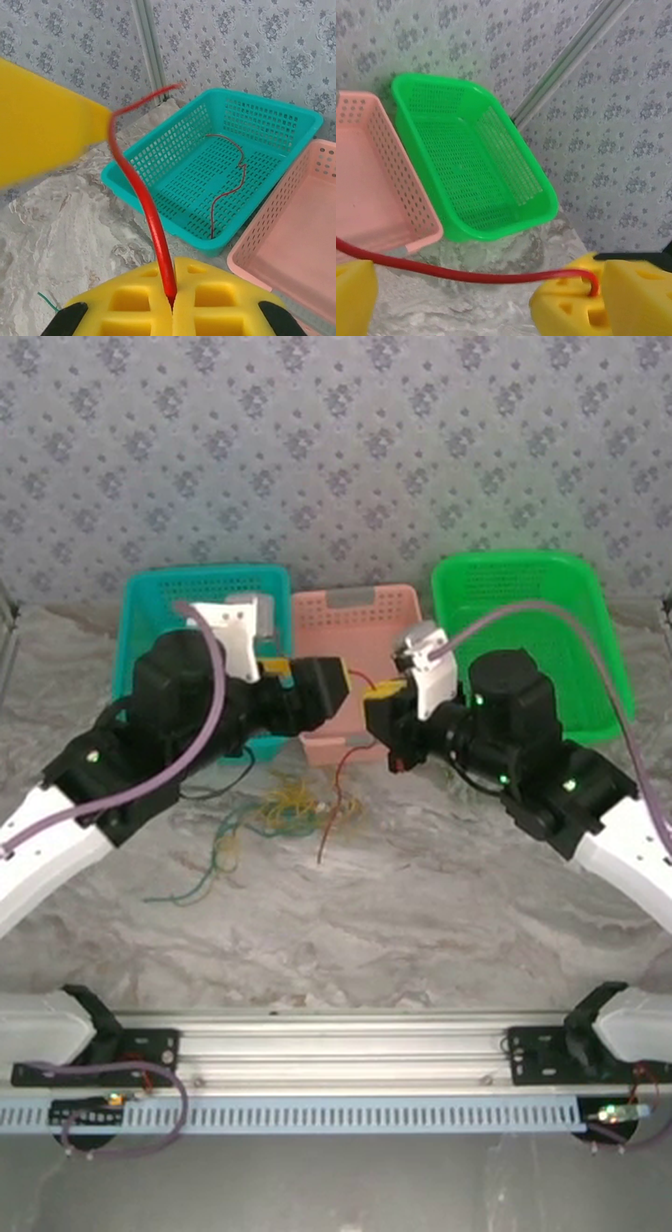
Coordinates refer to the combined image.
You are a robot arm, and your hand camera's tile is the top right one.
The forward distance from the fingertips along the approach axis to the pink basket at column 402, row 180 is 0.363 m.
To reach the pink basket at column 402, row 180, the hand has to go left.
